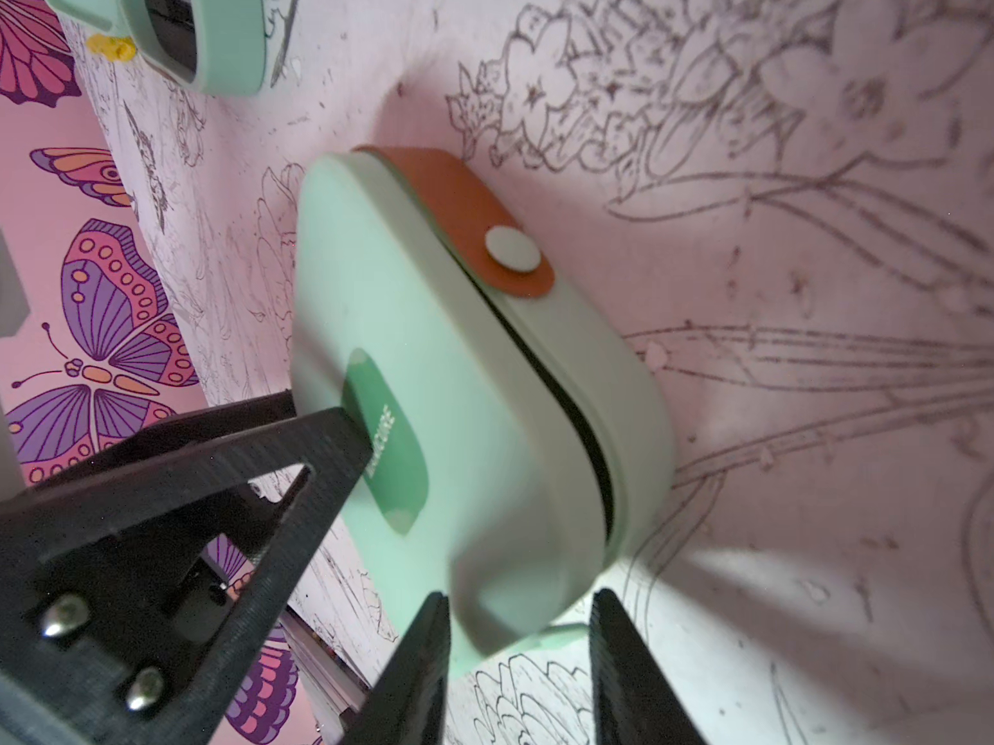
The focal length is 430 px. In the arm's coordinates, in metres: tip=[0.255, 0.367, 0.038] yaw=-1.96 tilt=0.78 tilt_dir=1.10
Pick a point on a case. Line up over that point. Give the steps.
Case: pixel (459, 367)
Spot straight below the gripper: (521, 616)
Gap right in the picture ~ -0.013 m
Gap up in the picture ~ 0.053 m
Picture right, in the arm's axes = (cos(yaw), sin(yaw)) = (cos(-1.96), sin(-1.96)) = (-0.379, -0.925)
Picture up, in the arm's axes = (-sin(yaw), cos(yaw)) = (0.925, -0.379)
Move = gap right * picture right + gap up * picture up = -0.013 * (-0.379, -0.925) + 0.053 * (0.925, -0.379) = (0.054, -0.008) m
New position = tip + move = (0.255, 0.367) + (0.054, -0.008) = (0.309, 0.359) m
Length of the move = sqrt(0.054**2 + (-0.008)**2) = 0.055 m
Lined up before the move (within 0.02 m)? 0.055 >= 0.02, so no
